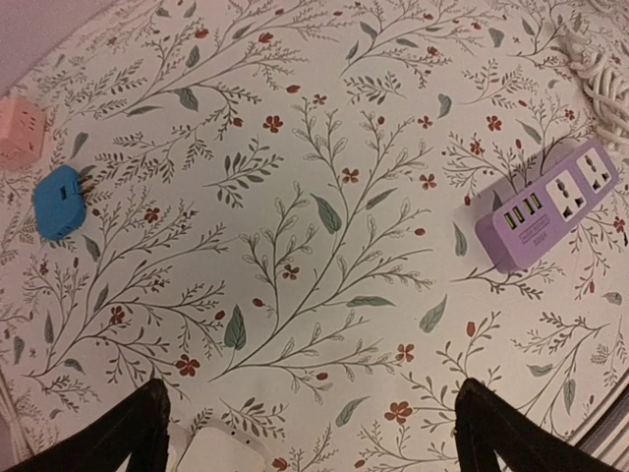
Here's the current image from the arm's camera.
Question: I need to know: is the surface at (569,265) over 100 mm from the camera?
Answer: Yes

Question: Say the depth of the surface at (368,124).
Answer: 267 mm

Question: camera to the surface at (50,265) distance pls
Answer: 258 mm

Question: How far into the scene is the surface at (73,125), counting from the camera?
Answer: 290 mm

Question: What's the distance to the surface at (537,405) from the camera position?
Answer: 208 mm

